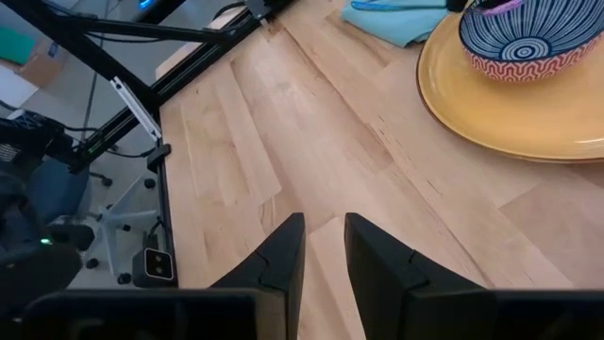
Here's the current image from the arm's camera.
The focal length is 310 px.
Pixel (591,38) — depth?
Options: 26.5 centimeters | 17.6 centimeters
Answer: 26.5 centimeters
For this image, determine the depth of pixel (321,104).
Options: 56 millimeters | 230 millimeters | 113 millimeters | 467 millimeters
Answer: 467 millimeters
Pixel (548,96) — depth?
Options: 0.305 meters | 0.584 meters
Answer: 0.305 meters
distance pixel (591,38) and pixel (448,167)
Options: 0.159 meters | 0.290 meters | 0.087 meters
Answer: 0.159 meters
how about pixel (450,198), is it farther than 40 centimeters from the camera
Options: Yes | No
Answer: No
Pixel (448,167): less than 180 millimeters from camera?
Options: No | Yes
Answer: No
